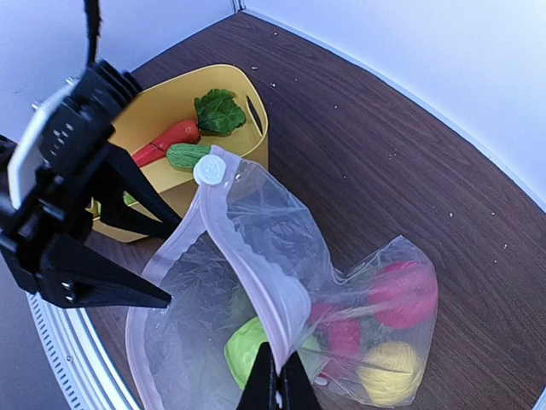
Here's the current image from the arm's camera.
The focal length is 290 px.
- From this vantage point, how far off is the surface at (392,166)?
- 443 millimeters, roughly.
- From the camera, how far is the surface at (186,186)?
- I'd say 336 millimeters.
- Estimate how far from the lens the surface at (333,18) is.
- The camera is 548 millimeters from the surface at (333,18).
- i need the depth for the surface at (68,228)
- I'd estimate 136 millimeters.
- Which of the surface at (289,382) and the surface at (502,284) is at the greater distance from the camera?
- The more distant is the surface at (502,284).
